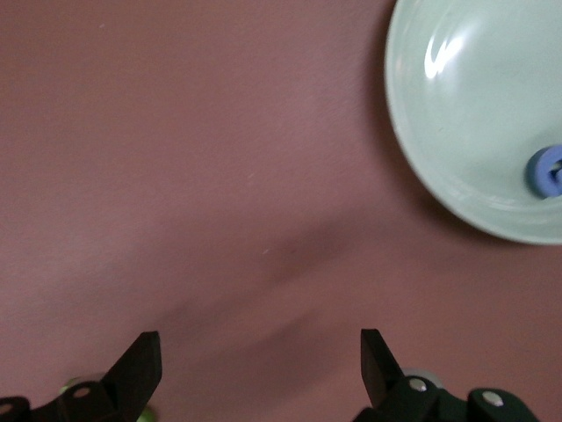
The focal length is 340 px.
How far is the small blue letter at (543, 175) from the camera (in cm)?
20.8
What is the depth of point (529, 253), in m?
0.219
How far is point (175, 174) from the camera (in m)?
0.217
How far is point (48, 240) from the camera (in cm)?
22.2
